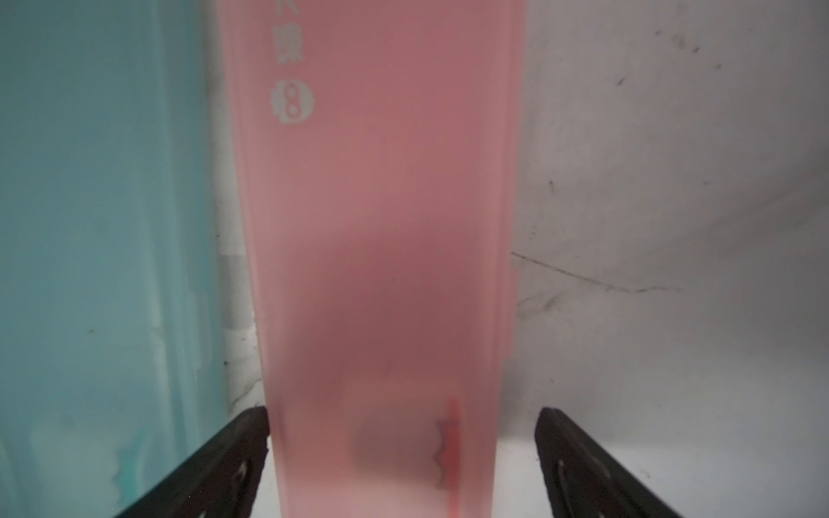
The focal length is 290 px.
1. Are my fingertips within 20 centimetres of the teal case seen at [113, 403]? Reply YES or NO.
YES.
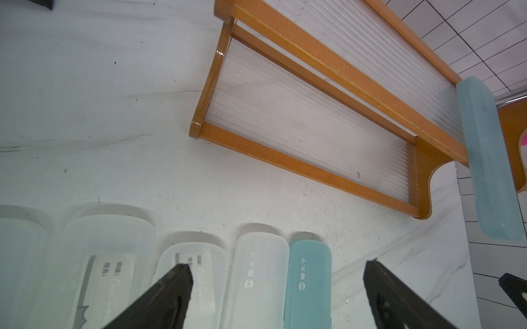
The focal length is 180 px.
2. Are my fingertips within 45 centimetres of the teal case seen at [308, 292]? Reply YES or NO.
YES.
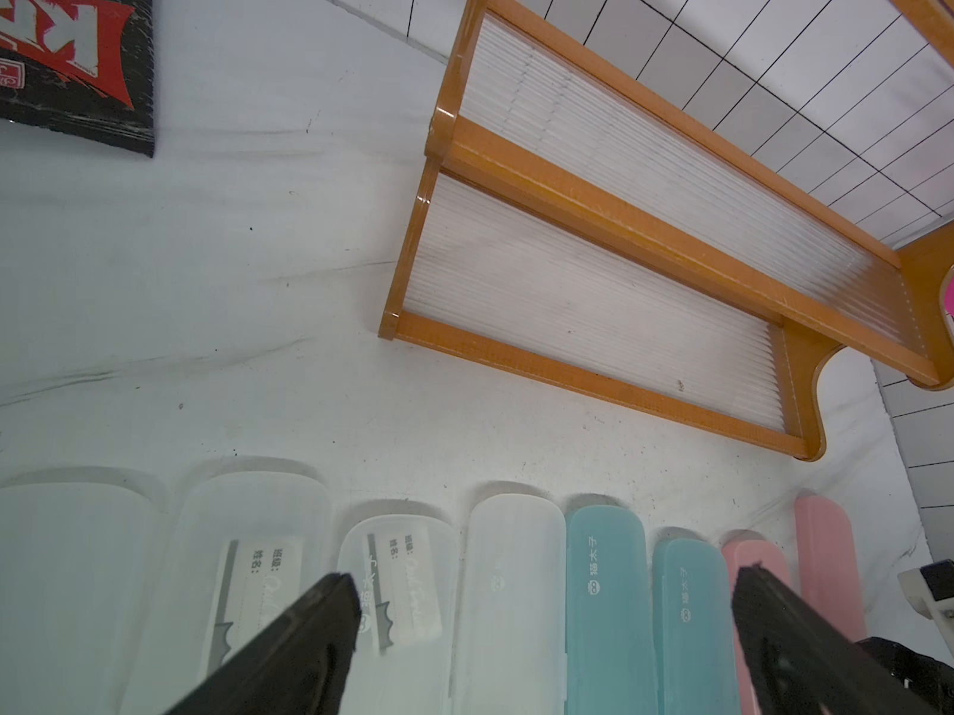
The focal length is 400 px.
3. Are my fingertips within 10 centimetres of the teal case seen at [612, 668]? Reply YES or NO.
NO.
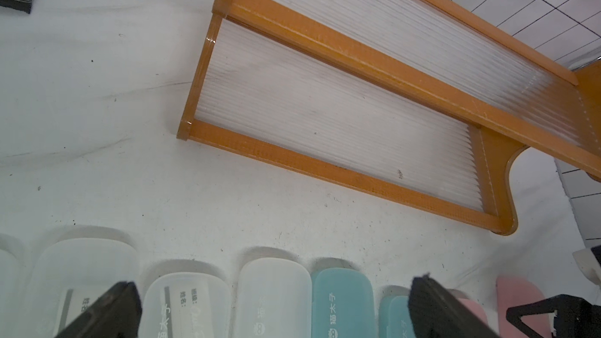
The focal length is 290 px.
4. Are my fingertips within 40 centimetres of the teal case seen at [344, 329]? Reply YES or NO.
YES.
